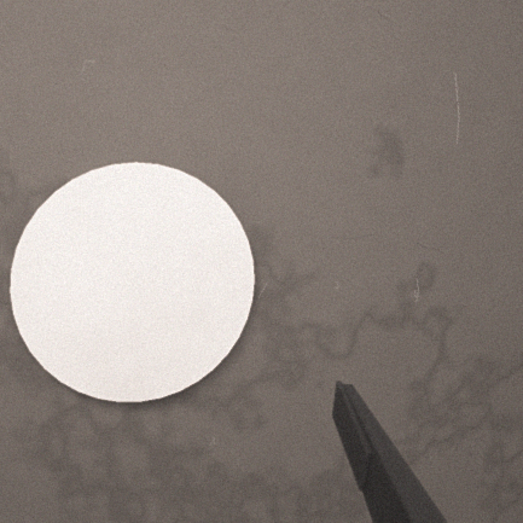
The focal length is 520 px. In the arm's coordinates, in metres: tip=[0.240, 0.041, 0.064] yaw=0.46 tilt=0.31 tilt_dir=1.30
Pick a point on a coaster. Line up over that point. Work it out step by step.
Coaster: pixel (132, 282)
Spot straight below the gripper: (125, 323)
Error right in the image ≈ 0.002 m
Error up in the image ≈ 0.016 m
Image right, in the arm's axes = (cos(yaw), sin(yaw)) = (cos(0.46), sin(0.46)) = (0.896, 0.444)
Image up, in the arm's axes = (-sin(yaw), cos(yaw)) = (-0.444, 0.896)
Move = error right × image right + error up × image up = 0.002 × (0.896, 0.444) + 0.016 × (-0.444, 0.896) = (-0.005, 0.015) m
Target = tip + move = (0.240, 0.041) + (-0.005, 0.015) = (0.235, 0.056) m
Length of the move = √((-0.005)² + 0.015²) = 0.016 m
Lined up before moving (within 0.02 m)? 0.016 < 0.02, so yes
